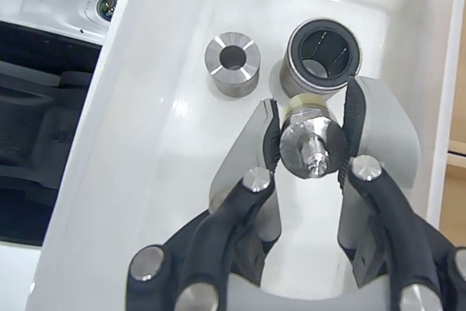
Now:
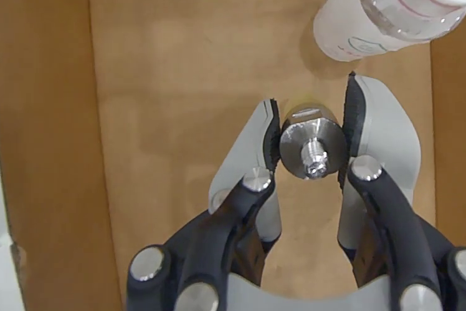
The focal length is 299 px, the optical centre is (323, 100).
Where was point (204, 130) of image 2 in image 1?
hidden
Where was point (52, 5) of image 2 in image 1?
hidden
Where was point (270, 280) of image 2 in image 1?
out of view
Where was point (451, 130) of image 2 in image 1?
out of view
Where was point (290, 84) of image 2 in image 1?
out of view
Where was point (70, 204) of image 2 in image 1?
out of view
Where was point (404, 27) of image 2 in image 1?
out of view
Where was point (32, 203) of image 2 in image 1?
out of view
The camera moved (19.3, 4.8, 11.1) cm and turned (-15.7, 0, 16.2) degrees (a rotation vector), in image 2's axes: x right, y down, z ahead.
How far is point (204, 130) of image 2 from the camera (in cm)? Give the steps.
In image 1: hidden, so can't triangulate
Depth by eye ≈ 17.6 cm
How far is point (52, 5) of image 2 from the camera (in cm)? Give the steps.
In image 1: hidden, so can't triangulate
Depth by eye ≈ 13.1 cm
